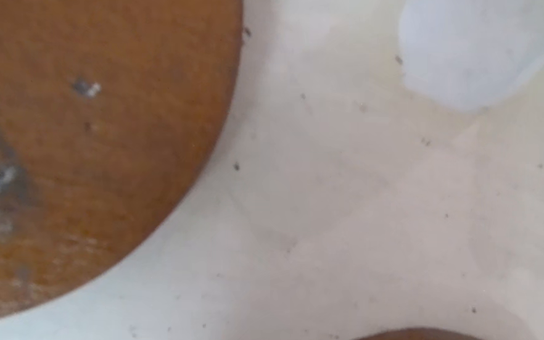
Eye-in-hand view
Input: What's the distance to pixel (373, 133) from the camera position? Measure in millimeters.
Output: 92
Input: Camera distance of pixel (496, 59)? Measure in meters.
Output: 0.094
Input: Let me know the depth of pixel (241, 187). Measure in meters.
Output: 0.090
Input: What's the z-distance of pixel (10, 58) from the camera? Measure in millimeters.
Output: 79
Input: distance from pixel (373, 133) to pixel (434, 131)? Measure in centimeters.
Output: 1.5
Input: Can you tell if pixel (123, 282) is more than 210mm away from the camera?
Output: no
